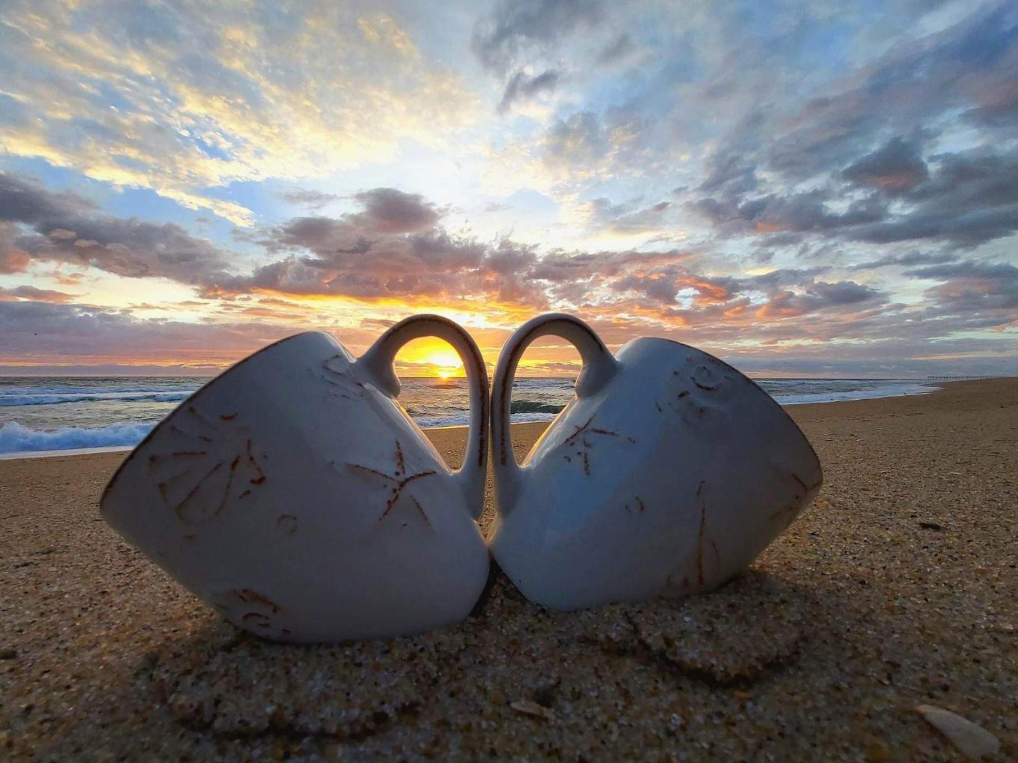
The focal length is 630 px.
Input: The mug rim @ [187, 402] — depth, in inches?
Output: Maybe 7.4 inches.
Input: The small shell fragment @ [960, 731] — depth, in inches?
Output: Maybe 6.7 inches.
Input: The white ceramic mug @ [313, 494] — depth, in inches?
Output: Maybe 7.6 inches.
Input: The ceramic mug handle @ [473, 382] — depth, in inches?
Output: Maybe 9.7 inches.
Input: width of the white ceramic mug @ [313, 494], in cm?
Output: Best guess: 9.7 centimeters.
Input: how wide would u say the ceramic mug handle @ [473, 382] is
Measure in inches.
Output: Close to 1.5 inches.
